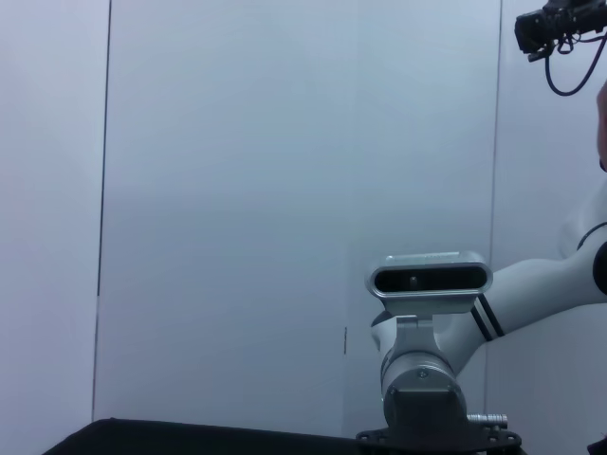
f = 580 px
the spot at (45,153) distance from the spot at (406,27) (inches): 22.2
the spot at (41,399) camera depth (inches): 30.0
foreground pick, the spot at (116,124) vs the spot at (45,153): spot at (45,153)
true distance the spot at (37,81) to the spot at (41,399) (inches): 16.1
